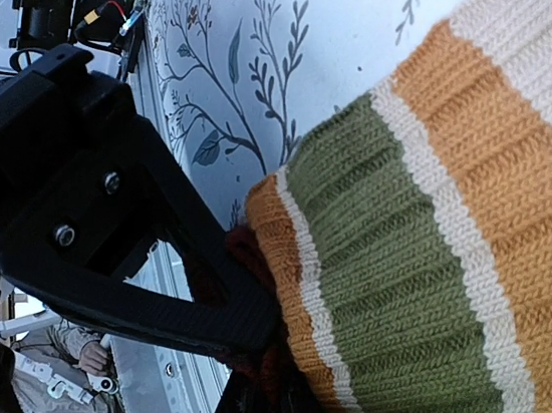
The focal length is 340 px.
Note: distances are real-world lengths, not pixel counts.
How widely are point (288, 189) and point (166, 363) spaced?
195mm

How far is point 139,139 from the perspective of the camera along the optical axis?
9.7 centimetres

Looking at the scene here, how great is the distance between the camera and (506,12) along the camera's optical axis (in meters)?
0.04

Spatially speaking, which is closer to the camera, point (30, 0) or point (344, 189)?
point (344, 189)

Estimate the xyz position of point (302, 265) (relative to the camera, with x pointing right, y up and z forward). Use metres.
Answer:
(0.006, -0.014, 0.080)

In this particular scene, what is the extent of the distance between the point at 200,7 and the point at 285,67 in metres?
0.10

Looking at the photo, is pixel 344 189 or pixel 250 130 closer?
pixel 344 189

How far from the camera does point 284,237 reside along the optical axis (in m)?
0.09

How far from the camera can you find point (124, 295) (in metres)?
0.08

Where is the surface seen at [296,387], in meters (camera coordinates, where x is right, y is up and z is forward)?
(0.005, -0.045, 0.077)

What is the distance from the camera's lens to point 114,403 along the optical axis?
2.380 feet

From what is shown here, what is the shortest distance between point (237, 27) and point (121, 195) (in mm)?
85

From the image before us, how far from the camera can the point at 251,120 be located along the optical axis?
0.12 meters

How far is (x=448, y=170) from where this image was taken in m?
0.05

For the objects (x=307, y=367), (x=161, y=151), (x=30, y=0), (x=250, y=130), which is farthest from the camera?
(x=30, y=0)

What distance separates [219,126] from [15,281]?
101 millimetres

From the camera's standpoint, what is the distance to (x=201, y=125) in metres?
0.16

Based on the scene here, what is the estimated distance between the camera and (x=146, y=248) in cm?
12.0

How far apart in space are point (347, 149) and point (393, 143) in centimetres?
1.2

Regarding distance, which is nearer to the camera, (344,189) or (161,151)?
(344,189)

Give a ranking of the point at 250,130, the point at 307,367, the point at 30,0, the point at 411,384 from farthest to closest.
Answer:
the point at 30,0 > the point at 250,130 > the point at 307,367 > the point at 411,384

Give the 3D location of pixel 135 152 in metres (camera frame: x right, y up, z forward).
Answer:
(-0.042, 0.016, 0.096)

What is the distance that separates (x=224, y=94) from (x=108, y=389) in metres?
0.88
